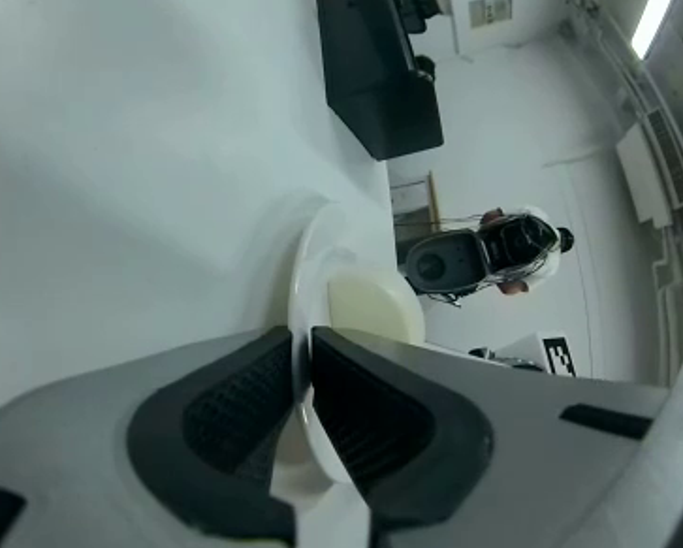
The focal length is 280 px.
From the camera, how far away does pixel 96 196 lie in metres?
0.052

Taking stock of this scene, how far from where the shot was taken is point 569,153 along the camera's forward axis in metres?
2.301

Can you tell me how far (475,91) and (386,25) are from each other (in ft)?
10.889

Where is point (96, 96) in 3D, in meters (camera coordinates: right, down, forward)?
(-0.062, -0.041, 0.046)

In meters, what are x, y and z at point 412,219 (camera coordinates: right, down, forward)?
(0.728, -0.527, 2.833)

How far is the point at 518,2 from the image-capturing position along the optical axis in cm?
183.1

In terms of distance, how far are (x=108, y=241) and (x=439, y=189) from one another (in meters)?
3.005

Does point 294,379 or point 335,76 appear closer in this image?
point 294,379

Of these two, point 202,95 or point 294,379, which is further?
point 294,379

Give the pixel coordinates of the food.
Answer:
(369, 306)

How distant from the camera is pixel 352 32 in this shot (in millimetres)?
171

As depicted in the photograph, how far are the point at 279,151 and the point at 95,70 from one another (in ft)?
0.293

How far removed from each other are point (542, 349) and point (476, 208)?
8.996ft

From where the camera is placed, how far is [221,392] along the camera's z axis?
73 mm

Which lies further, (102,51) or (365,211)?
(365,211)

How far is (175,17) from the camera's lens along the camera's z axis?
0.062 metres

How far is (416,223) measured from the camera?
2814mm

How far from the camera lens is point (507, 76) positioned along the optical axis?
8.055 ft
